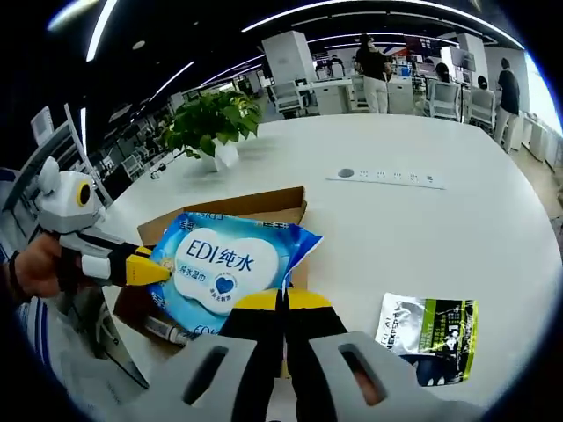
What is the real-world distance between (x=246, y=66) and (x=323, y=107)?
12.986 ft

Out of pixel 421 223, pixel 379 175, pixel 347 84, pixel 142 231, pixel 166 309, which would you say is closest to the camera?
pixel 166 309

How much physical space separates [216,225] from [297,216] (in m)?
0.173

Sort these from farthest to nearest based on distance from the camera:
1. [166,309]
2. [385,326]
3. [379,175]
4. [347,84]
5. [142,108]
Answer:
[142,108]
[347,84]
[379,175]
[385,326]
[166,309]

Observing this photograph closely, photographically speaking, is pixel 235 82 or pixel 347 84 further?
pixel 235 82

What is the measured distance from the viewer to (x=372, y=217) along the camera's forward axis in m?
0.304

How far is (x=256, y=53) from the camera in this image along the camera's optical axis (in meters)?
4.232

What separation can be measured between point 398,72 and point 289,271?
529.8cm

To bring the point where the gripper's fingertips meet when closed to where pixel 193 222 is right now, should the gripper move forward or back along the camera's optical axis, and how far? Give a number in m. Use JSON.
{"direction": "forward", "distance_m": 0.056}

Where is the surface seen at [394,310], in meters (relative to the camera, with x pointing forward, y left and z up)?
(0.176, -0.142, -0.131)

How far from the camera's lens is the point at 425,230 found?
0.798 feet

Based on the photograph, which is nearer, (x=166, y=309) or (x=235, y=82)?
(x=166, y=309)

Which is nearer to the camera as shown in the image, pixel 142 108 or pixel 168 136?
pixel 168 136

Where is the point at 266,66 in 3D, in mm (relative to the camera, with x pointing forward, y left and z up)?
(4446, 493, 4325)

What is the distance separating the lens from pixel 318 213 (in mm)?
353

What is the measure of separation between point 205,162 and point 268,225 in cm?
60.0

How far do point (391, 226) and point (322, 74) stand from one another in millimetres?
5391

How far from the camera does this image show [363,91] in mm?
2092

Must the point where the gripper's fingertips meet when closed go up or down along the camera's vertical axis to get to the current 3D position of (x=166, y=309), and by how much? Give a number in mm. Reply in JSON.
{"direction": "down", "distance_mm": 36}

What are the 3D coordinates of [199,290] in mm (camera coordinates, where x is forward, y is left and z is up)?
(131, 68, -68)

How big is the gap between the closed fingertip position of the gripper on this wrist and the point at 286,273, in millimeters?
12

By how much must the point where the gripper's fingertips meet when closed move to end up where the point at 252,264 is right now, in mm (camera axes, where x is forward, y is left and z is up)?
(12, 34, 11)

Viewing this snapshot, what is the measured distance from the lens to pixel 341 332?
6.1 cm

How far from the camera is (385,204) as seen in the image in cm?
31.6

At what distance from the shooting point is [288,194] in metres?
0.352

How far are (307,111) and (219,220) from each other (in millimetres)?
3374

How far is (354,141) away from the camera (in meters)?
0.553
